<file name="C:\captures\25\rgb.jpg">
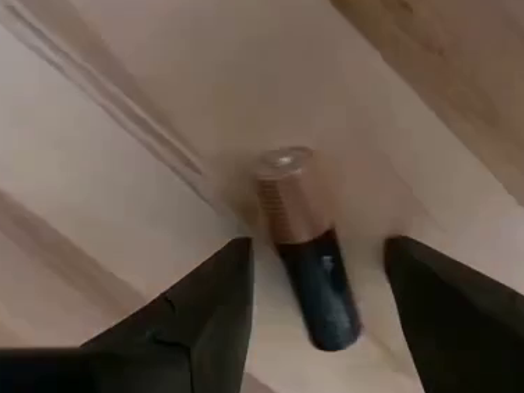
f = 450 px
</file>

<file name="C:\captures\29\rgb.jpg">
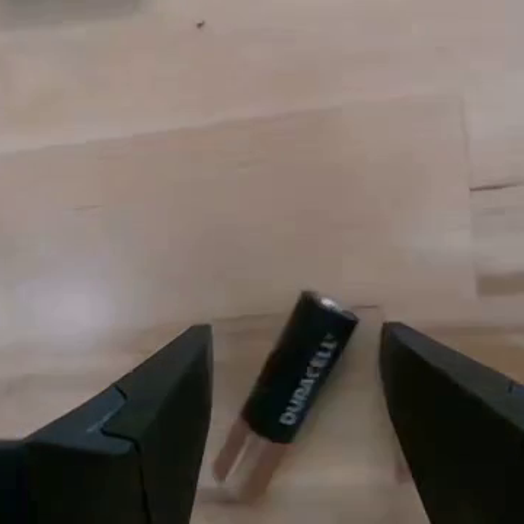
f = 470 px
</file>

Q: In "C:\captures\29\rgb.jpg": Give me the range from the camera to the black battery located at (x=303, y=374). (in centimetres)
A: 11.1
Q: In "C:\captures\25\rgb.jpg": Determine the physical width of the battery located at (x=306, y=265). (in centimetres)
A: 1.4
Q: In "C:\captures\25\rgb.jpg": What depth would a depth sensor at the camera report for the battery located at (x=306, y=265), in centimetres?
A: 10.5
